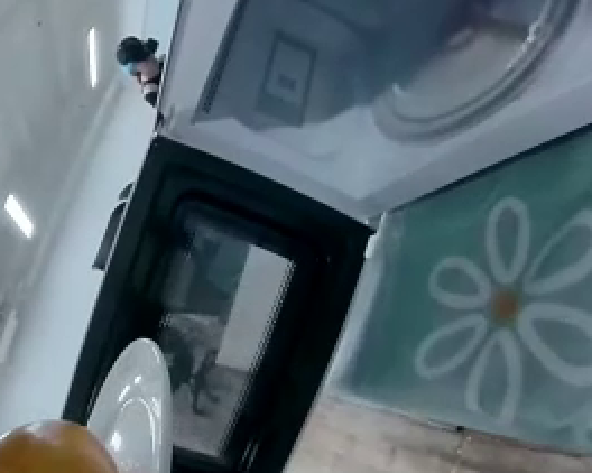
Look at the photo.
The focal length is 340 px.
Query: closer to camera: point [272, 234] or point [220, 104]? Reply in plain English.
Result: point [220, 104]
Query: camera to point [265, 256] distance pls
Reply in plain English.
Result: The depth is 12.4 inches.
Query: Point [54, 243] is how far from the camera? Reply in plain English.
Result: It's roughly 159.8 inches from the lens.
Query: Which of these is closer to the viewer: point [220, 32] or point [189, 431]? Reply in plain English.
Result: That would be point [220, 32].
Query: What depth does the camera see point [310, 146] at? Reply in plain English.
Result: 11.5 inches or so.
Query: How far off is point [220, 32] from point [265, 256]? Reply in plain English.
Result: I get 7.2 inches.
